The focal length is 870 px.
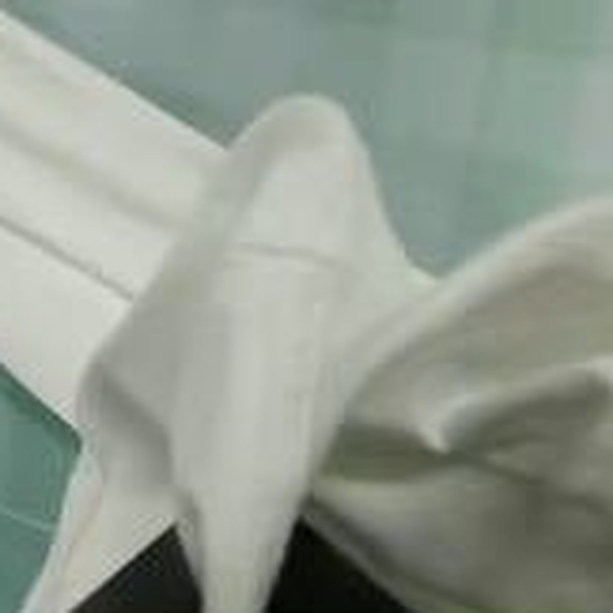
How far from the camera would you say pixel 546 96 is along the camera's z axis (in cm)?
36.8

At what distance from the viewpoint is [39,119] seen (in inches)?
16.13

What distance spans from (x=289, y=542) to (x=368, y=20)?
27.9 centimetres

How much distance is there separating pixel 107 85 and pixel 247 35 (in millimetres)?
71

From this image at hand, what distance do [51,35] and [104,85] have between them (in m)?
0.04

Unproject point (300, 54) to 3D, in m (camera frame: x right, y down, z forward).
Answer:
(-0.003, -0.111, 0.391)

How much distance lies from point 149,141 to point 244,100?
4.8 centimetres

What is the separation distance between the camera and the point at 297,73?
392 mm

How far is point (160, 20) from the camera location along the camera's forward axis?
40.7 centimetres

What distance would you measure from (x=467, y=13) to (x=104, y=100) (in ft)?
0.55

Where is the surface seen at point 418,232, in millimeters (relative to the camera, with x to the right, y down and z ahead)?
(48, -32, 382)

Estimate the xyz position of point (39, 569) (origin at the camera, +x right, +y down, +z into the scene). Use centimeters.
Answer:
(-13.9, 13.8, 43.7)

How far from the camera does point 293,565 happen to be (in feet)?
0.50

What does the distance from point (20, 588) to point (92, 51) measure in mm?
277

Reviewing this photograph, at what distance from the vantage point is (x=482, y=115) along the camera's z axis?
37.4 centimetres

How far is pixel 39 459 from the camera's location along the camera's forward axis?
17.09 inches

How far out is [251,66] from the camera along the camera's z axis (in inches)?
15.64

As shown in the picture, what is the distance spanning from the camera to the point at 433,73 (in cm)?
37.8
